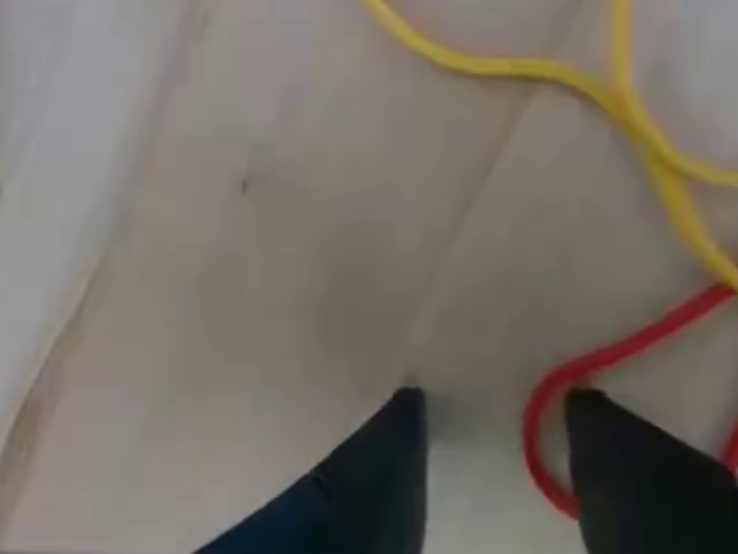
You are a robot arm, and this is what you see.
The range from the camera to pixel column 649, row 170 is 3.2 inches.
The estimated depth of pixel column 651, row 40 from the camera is 3.1 inches.
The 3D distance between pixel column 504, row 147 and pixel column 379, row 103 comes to 0.7 inches.
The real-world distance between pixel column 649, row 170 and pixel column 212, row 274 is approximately 2.3 inches.
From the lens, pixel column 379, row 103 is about 3.3 inches away.
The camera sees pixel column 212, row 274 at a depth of 3.7 inches.
